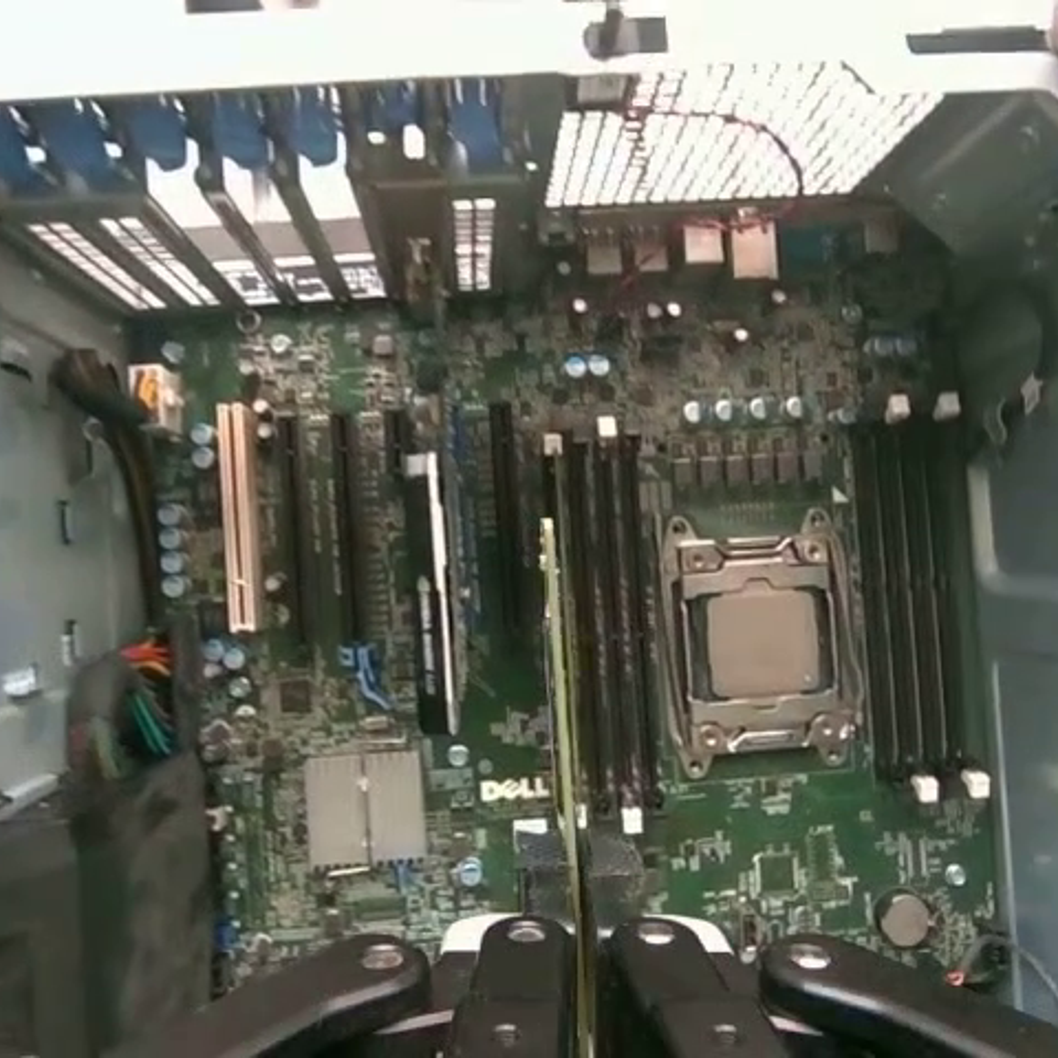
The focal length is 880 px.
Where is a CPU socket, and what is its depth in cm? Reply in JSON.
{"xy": [759, 662], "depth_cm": 34.0}
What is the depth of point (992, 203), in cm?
27.6
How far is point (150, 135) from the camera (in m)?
0.22
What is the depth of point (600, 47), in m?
0.20
